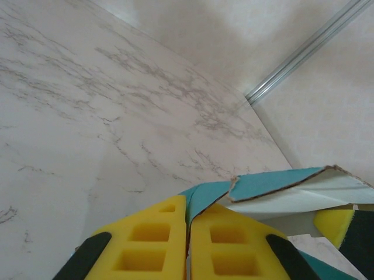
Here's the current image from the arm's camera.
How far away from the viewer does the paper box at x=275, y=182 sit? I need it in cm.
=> Approximately 6.9 cm.
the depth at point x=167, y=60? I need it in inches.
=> 20.4 in from the camera.
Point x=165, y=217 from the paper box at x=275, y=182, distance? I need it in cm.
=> I get 3.6 cm.
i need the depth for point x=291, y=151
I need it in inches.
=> Looks like 27.8 in.
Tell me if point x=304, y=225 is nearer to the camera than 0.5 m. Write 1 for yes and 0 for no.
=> 1
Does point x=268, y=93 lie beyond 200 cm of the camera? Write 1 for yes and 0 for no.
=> 0
